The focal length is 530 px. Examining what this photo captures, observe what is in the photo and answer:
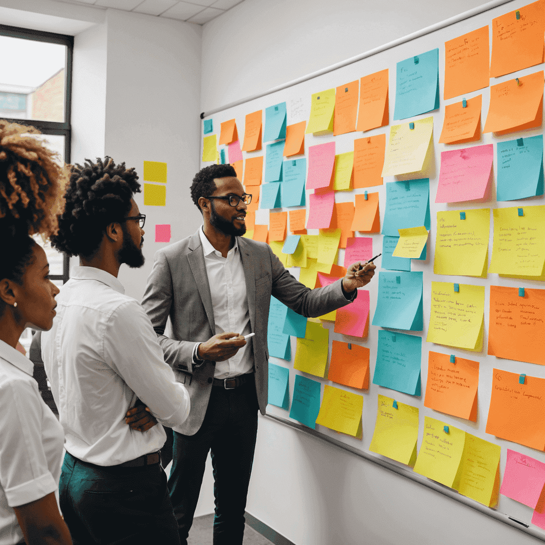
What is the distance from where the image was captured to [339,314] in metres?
2.11

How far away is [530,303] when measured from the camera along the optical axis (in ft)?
4.82

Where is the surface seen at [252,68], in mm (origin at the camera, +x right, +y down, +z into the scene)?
(-101, -1027, 2684)

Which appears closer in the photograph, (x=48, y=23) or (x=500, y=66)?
(x=500, y=66)

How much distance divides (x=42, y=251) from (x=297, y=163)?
1.54m

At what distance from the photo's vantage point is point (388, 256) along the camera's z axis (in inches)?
74.5

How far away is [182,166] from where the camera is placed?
313 cm

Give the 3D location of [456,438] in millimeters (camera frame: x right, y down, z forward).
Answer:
(575, 519, 1666)

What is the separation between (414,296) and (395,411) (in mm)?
417

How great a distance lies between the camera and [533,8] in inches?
56.8

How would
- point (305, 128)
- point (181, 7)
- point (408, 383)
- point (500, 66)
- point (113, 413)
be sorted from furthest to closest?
point (181, 7)
point (305, 128)
point (408, 383)
point (500, 66)
point (113, 413)

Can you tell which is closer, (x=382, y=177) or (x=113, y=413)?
(x=113, y=413)

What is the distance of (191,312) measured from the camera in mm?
2020

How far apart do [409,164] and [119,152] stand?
5.86 ft

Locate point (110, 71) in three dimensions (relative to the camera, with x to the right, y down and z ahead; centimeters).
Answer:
(-88, -110, 292)

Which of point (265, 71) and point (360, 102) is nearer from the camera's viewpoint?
point (360, 102)

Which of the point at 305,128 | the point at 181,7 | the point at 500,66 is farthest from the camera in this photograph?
the point at 181,7

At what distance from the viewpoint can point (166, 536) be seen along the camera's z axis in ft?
4.38

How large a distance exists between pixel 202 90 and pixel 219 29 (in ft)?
1.17

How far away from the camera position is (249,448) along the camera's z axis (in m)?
2.11

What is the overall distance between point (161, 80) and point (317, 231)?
1487mm

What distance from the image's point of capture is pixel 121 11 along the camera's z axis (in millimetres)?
2934

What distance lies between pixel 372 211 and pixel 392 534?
116 centimetres
